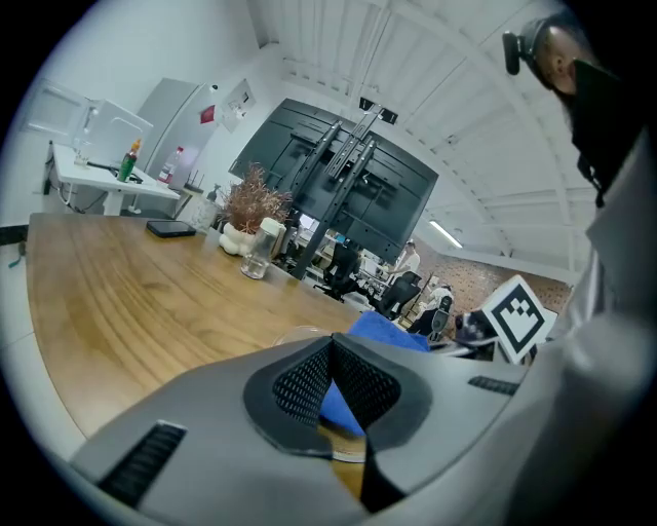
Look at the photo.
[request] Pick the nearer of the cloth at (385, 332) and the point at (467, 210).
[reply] The cloth at (385, 332)
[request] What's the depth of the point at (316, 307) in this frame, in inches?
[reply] 17.8in
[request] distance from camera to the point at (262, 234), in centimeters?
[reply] 37.7cm
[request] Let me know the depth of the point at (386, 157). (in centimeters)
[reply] 80.0cm
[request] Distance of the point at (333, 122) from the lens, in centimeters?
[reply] 78.5cm
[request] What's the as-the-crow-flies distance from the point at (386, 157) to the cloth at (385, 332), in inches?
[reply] 38.7in
